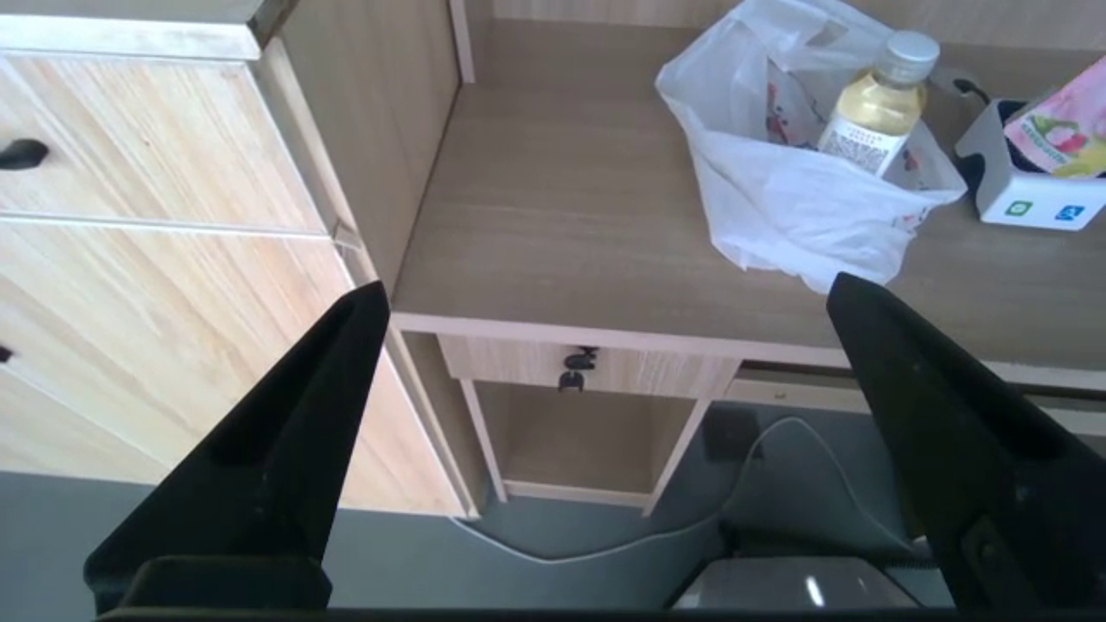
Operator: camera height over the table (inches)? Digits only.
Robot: 16.2
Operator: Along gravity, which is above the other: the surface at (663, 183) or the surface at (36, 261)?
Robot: surface at (36, 261)
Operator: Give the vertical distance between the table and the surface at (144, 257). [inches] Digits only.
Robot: 2.9
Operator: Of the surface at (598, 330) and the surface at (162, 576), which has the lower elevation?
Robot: surface at (598, 330)
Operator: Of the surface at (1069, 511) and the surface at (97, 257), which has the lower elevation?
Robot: surface at (97, 257)
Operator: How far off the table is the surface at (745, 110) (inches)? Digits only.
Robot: 1.0
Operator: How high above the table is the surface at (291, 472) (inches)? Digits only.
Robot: 12.8
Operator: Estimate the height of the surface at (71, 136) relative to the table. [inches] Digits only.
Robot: 7.3
